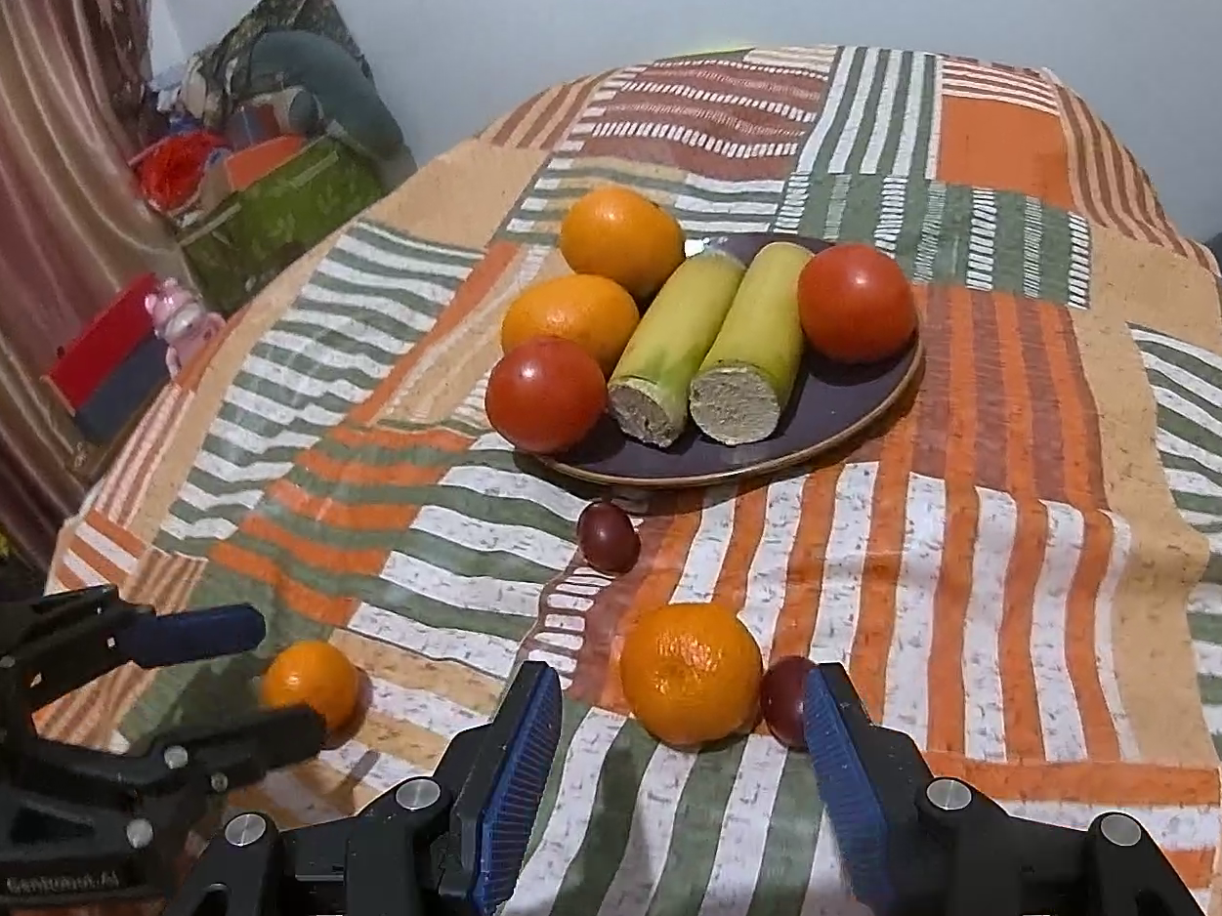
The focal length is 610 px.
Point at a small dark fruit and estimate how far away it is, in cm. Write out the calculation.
Pixel: (606, 535)
Edges: (590, 505), (623, 572)
Size in pixels = √((623 − 590)² + (572 − 505)²) = 75 px
Actual size ≈ 2.6 cm
Depth = focal length × actual size / size in pixels = 610 × 2.6 / 75 = 21.1 cm
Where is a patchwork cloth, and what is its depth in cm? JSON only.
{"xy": [1083, 570], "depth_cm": 16.1}
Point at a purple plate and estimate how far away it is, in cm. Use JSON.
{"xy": [839, 398], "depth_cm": 22.9}
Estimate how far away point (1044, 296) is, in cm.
31.0
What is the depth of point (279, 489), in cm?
26.8
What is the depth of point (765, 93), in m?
0.425
